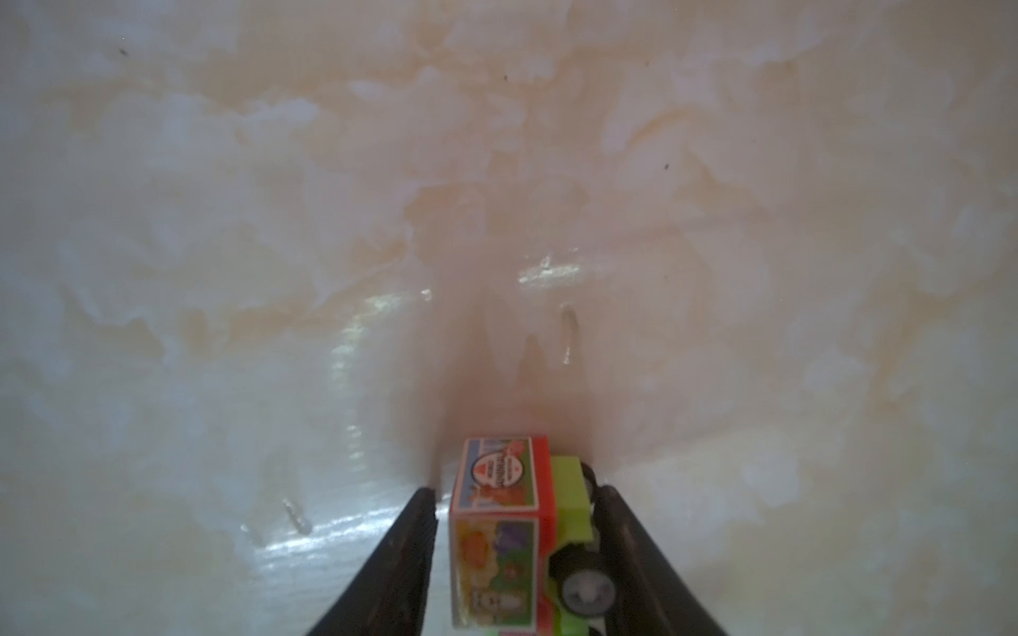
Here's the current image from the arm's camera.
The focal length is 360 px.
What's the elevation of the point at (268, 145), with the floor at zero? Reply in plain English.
Its height is 0.0 inches.
